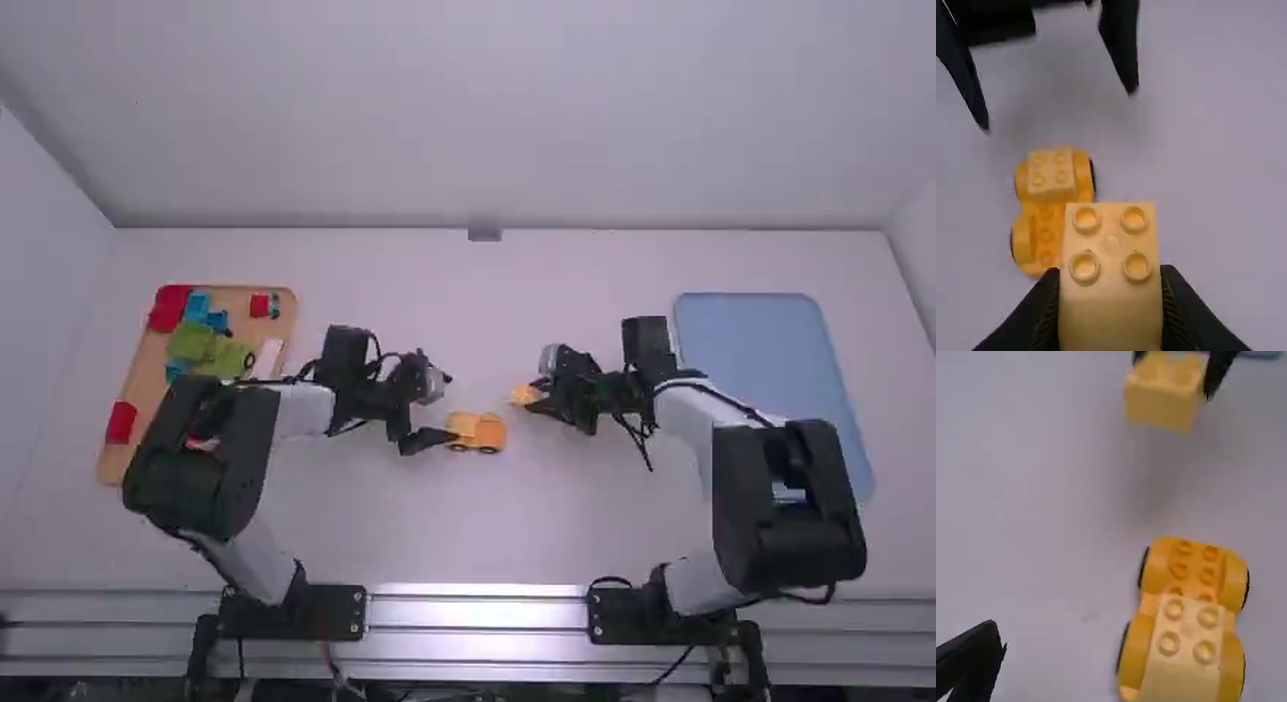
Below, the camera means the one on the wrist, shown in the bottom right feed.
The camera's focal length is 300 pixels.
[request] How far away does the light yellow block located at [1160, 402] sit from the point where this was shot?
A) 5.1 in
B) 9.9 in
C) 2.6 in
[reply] A) 5.1 in
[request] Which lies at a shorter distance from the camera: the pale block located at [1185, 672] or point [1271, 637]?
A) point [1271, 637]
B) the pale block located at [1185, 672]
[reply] B) the pale block located at [1185, 672]
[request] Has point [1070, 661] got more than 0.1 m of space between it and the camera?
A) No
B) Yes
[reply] B) Yes
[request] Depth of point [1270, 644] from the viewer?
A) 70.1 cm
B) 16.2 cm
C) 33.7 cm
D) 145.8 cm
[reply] B) 16.2 cm
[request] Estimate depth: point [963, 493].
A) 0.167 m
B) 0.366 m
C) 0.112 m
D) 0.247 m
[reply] D) 0.247 m
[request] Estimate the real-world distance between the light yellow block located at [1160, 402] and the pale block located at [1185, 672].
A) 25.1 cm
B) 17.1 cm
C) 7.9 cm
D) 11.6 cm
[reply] D) 11.6 cm
